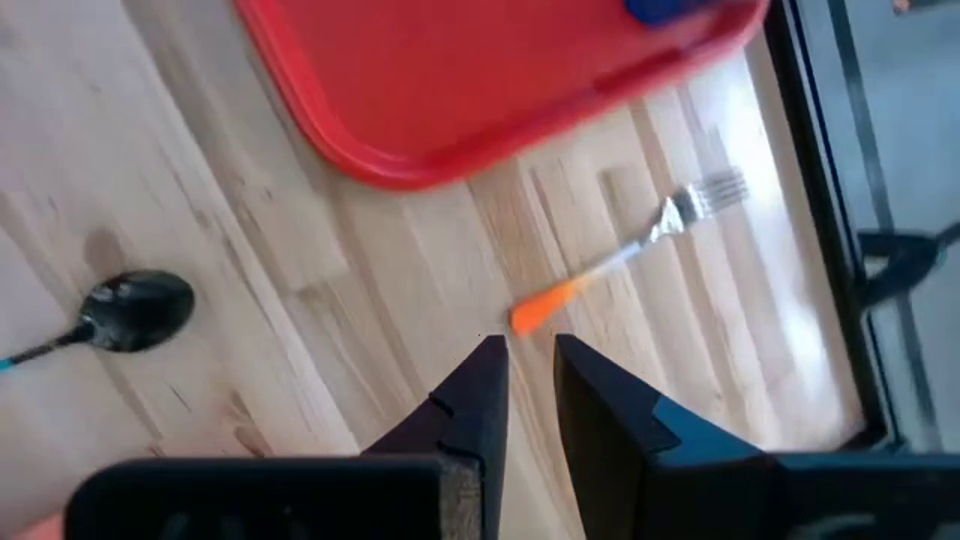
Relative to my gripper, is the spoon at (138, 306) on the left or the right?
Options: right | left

left

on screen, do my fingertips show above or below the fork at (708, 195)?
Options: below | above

below

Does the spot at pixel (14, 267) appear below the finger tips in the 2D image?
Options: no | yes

no

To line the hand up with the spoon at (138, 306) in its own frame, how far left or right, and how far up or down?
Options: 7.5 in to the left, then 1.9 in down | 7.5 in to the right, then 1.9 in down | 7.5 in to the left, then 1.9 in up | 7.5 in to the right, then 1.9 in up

7.5 in to the left, then 1.9 in down

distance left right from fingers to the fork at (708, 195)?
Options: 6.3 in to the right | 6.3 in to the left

6.3 in to the right

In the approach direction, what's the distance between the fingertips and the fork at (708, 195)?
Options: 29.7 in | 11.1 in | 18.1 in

11.1 in

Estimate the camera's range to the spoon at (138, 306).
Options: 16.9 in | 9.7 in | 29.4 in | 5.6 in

9.7 in

